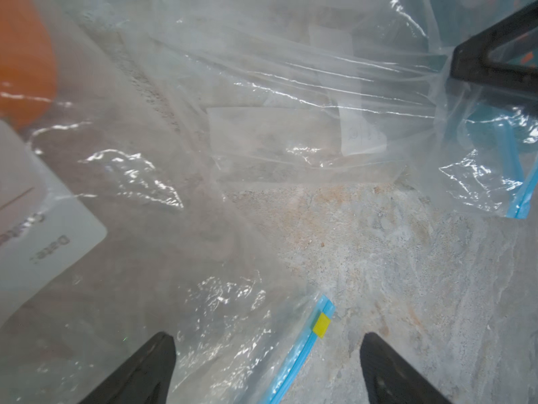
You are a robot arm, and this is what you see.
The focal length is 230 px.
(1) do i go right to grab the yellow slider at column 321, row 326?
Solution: yes
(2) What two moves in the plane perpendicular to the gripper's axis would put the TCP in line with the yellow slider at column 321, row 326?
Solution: Right by 38 millimetres / down by 62 millimetres.
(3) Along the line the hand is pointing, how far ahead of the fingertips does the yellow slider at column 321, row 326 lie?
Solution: 50 millimetres.
